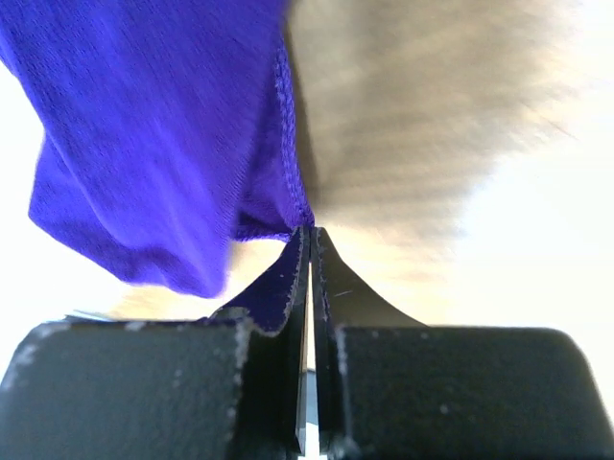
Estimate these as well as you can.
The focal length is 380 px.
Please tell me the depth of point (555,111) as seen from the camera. About 9.8 centimetres
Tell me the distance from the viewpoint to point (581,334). About 13.7 centimetres
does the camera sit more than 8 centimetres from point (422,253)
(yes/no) Yes
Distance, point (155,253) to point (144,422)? About 20.2 centimetres
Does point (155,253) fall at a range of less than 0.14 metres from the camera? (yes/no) No
